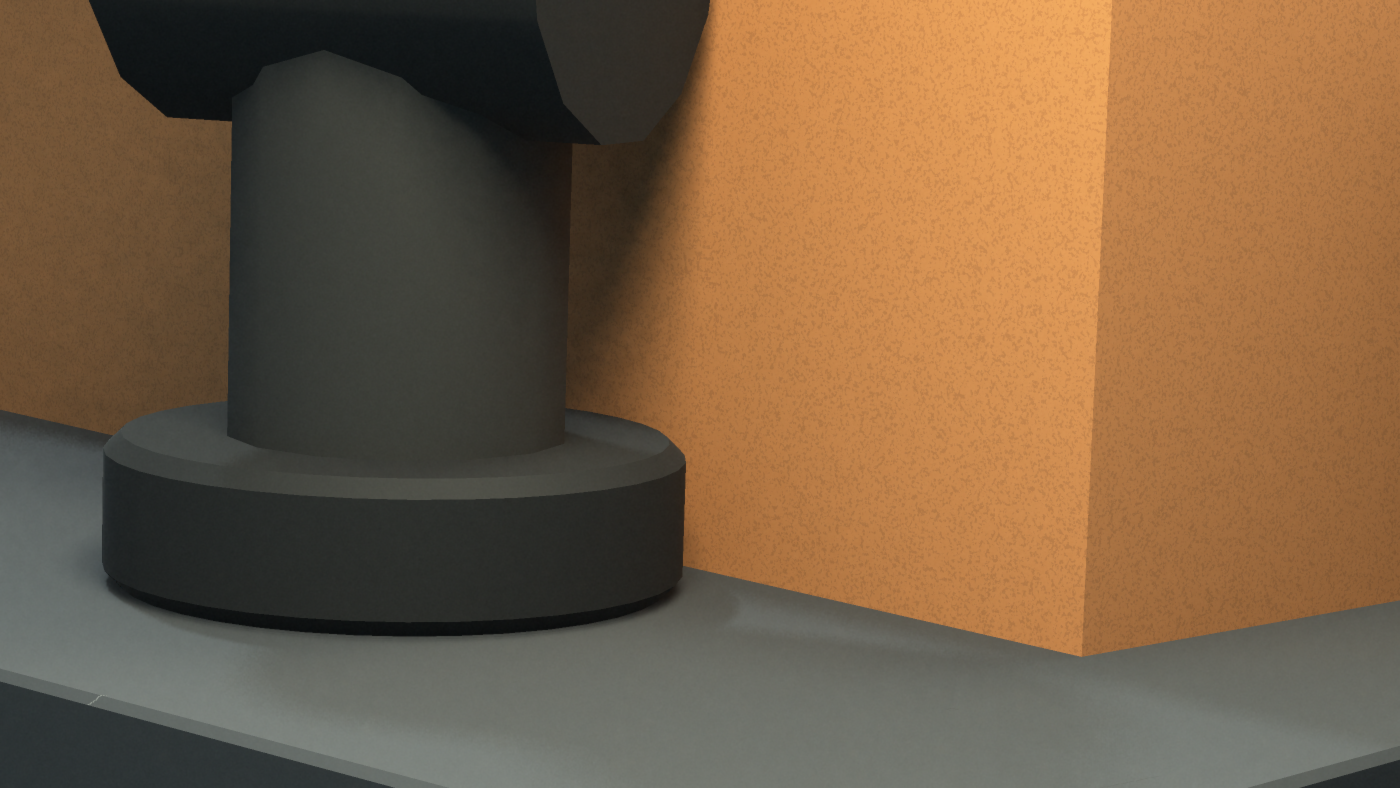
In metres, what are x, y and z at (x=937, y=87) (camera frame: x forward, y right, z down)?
(0.857, 0.053, -0.069)

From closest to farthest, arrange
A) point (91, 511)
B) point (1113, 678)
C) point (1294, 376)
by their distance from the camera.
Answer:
point (1113, 678), point (1294, 376), point (91, 511)

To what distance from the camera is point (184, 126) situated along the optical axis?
1.069m

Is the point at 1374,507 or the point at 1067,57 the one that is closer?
the point at 1067,57

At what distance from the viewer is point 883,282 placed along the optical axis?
0.874 metres

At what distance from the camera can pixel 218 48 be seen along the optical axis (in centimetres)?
85.6

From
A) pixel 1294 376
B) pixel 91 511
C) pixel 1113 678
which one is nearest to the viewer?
pixel 1113 678

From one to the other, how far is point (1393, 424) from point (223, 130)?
34.1 centimetres

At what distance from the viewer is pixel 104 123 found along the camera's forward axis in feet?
3.601

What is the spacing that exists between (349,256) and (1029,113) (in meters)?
0.154

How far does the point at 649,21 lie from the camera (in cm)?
87.0

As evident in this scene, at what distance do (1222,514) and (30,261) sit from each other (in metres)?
0.418

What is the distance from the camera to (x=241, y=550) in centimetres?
83.5

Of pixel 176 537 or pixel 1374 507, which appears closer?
pixel 176 537

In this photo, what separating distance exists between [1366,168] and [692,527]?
0.182 m

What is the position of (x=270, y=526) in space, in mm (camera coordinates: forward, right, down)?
(832, -93, 29)

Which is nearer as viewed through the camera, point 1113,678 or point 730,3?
point 1113,678

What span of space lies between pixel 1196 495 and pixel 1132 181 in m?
0.076

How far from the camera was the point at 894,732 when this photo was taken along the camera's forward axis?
2.489ft

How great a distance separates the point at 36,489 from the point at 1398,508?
0.356 m

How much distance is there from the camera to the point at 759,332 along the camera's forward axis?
2.969 feet

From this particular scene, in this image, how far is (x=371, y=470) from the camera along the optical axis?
840mm

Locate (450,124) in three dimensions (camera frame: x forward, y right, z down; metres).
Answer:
(0.847, -0.055, -0.060)
